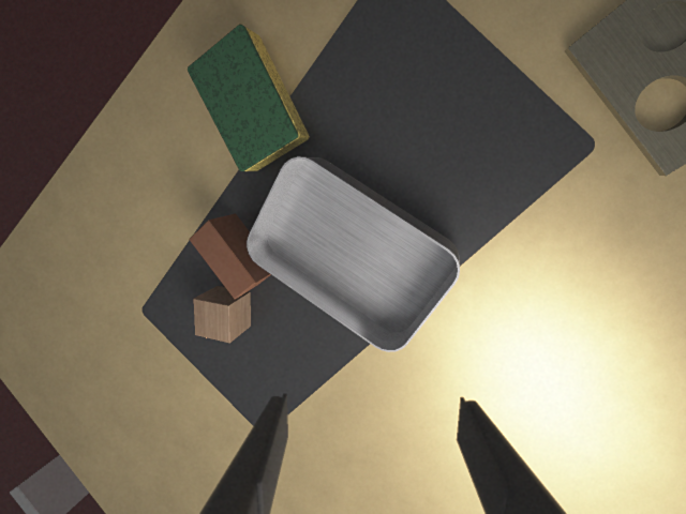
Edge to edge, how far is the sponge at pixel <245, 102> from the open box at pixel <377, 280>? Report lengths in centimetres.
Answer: ~1.6 centimetres
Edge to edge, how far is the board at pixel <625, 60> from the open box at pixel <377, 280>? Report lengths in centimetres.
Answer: ~15.9 centimetres
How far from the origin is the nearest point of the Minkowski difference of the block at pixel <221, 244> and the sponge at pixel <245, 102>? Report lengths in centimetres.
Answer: ~5.6 centimetres
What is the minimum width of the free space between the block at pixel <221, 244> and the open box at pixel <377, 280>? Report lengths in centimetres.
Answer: ~0.8 centimetres
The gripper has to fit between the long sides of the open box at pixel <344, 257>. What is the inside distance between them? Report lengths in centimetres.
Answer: ~11.6 centimetres
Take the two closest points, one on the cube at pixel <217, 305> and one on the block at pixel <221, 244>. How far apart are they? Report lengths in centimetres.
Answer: ~1.5 centimetres
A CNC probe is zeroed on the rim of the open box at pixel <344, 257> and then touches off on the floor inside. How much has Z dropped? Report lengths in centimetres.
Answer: ~4.0 centimetres
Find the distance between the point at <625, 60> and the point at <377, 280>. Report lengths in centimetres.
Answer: ~26.7 centimetres
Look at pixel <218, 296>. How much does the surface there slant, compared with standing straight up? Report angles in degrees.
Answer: ~0 degrees
